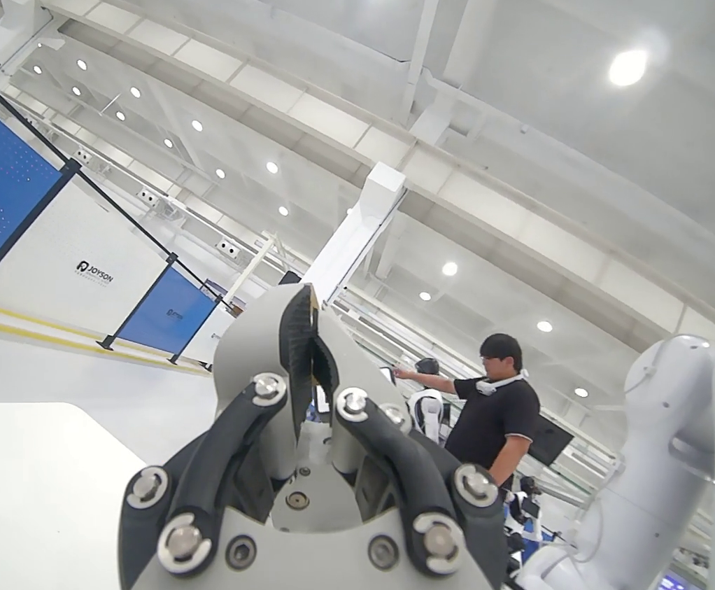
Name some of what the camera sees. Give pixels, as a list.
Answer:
- key (311, 299)

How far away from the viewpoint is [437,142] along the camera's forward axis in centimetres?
539.2

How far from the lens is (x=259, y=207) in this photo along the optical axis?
7.900 meters

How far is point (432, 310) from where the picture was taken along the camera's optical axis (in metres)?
7.708

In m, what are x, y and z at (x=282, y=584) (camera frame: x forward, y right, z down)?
(0.058, -0.014, 0.056)

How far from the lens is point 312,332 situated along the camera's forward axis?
0.138 metres

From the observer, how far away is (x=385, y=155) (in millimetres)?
5537

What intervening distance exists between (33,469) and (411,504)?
54.7 centimetres

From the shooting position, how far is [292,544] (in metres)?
0.065

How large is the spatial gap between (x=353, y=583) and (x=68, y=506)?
1.681ft

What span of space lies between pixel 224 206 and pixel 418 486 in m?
8.703

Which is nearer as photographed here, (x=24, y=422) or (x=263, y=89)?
(x=24, y=422)

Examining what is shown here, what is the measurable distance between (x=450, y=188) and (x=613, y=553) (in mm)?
5487

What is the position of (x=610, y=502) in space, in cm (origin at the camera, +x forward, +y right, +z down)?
(42.3, 32.8, 26.7)

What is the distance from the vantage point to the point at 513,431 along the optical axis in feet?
4.622

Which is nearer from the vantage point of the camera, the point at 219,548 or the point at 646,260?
the point at 219,548

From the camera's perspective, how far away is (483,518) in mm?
78

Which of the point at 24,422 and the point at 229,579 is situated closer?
the point at 229,579
